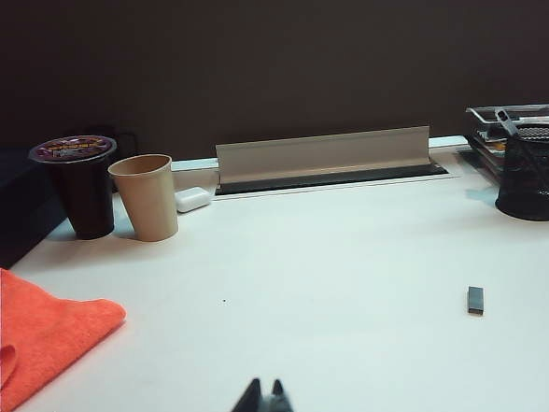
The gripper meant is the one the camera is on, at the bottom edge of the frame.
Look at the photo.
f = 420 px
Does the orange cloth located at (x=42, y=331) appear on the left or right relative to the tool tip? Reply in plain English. To bring the tool in line with the orange cloth, nudge it left.
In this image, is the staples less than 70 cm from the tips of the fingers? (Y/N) Y.
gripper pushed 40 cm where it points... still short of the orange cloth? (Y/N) N.
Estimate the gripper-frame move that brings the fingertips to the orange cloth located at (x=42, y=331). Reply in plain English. Using the gripper's own axes, the move from the fingertips to the orange cloth located at (x=42, y=331) is 22.7 cm left, 18.6 cm down and 21.8 cm forward.
